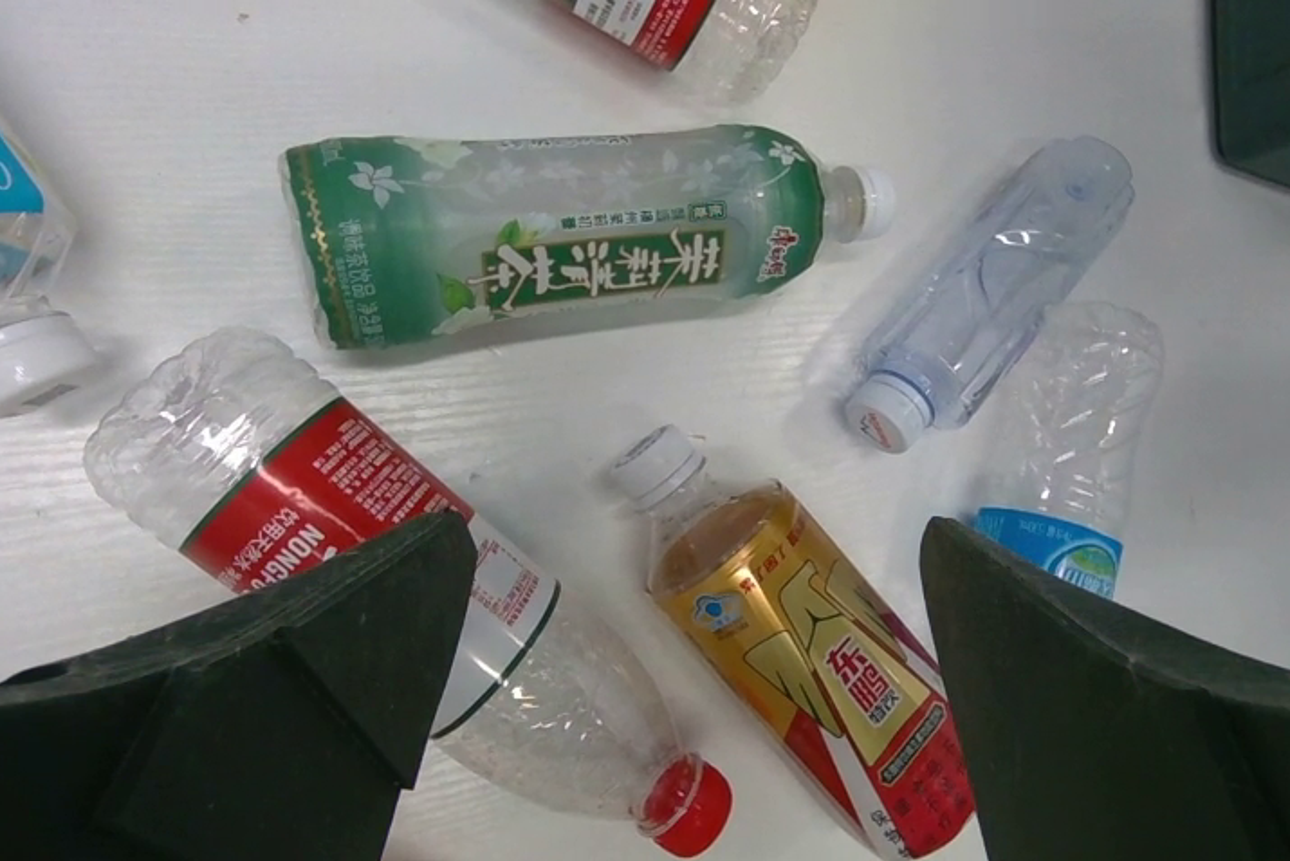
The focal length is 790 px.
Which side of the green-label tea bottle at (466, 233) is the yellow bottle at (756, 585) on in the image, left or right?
right
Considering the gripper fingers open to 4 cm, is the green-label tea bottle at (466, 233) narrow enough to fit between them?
no
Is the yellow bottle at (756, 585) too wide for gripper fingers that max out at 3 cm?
yes
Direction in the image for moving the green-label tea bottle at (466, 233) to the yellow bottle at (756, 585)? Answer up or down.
down
